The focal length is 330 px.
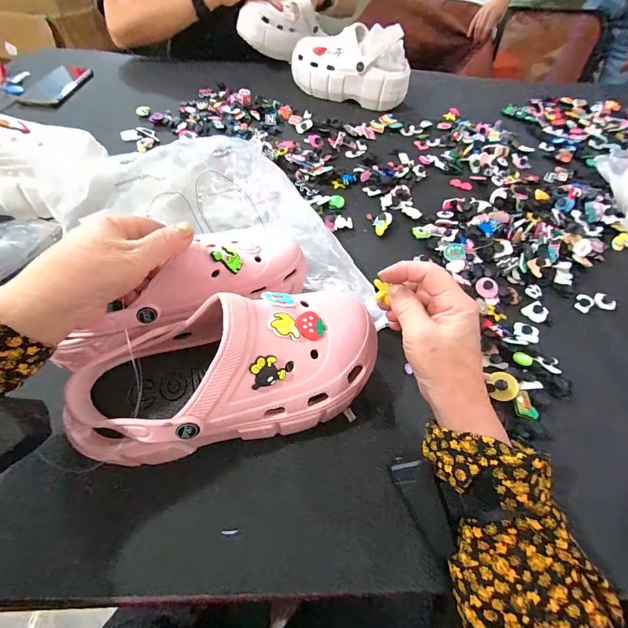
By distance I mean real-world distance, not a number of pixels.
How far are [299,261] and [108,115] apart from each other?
664 millimetres

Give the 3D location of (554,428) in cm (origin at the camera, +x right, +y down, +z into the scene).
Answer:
(46.0, 21.8, 63.4)

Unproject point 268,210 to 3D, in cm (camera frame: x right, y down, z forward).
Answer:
(-6.3, -14.4, 46.3)

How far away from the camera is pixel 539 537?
21.7cm

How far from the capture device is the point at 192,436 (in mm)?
241

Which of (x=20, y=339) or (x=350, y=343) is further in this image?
(x=350, y=343)

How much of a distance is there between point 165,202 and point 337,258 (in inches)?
9.12

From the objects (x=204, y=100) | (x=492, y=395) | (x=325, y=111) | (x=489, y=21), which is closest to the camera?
(x=492, y=395)

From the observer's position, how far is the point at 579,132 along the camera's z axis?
2.217ft

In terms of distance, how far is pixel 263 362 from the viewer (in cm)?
24.8

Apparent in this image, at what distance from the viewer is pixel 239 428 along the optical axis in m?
0.26

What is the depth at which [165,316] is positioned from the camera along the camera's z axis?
296 mm

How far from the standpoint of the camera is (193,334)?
0.29 meters

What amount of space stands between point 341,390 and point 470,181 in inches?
18.44

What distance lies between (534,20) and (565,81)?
2.672 feet

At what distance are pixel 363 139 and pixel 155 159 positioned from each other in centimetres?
36.7

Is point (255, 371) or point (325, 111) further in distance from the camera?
point (325, 111)

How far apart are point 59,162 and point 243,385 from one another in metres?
0.39

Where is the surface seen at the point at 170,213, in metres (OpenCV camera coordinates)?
(-0.184, -0.129, 0.427)

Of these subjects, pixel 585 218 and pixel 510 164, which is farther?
pixel 510 164

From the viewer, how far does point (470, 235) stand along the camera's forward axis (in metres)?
0.46

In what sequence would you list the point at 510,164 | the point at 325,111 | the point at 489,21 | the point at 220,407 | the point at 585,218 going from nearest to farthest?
the point at 220,407 < the point at 585,218 < the point at 510,164 < the point at 325,111 < the point at 489,21

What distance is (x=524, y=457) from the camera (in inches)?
8.35
